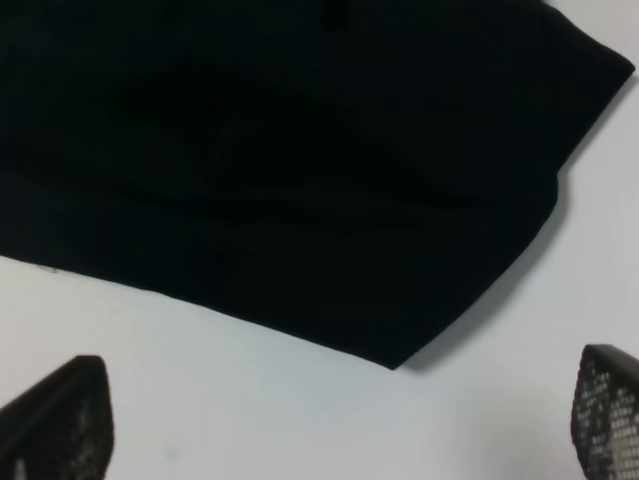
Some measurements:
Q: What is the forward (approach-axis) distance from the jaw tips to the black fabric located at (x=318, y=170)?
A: Along the tool axis, the black fabric located at (x=318, y=170) sits beyond the tool tip by 7.8 in.
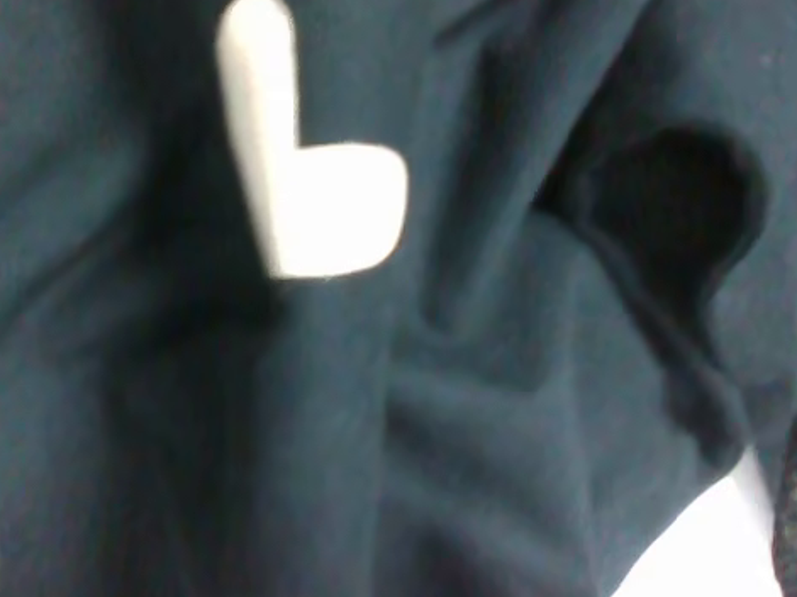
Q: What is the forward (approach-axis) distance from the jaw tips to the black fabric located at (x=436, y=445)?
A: Along the tool axis, the black fabric located at (x=436, y=445) sits beyond the tool tip by 2.4 in.
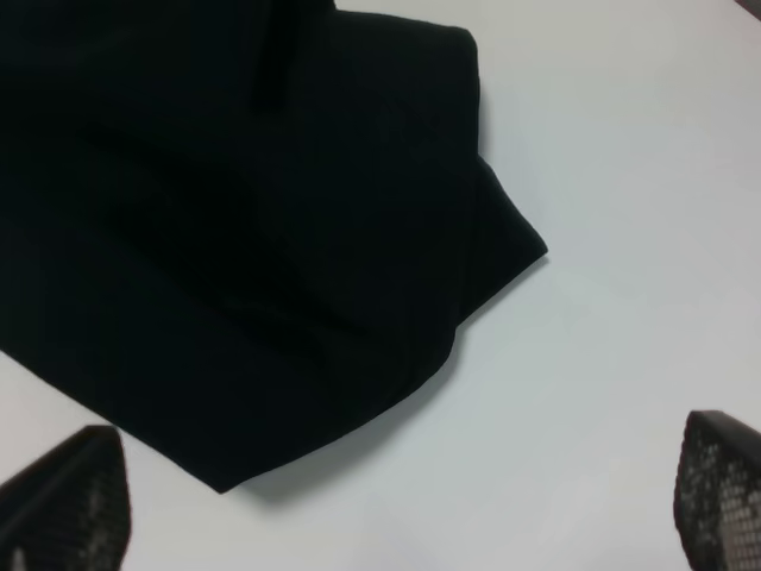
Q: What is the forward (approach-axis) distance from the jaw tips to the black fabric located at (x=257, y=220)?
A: Along the tool axis, the black fabric located at (x=257, y=220) sits beyond the tool tip by 7.4 in.
